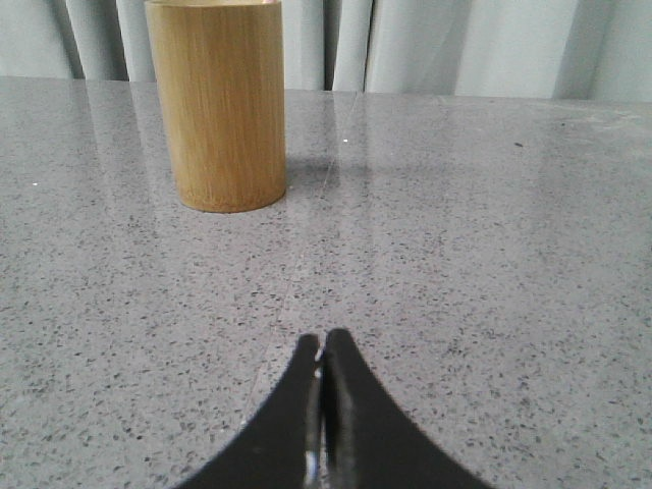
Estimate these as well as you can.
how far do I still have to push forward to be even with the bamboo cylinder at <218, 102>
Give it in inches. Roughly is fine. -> 8
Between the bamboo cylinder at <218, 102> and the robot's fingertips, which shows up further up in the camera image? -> The bamboo cylinder at <218, 102>.
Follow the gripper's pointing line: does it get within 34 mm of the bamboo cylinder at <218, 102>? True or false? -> False.
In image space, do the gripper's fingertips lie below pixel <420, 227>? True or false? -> True.
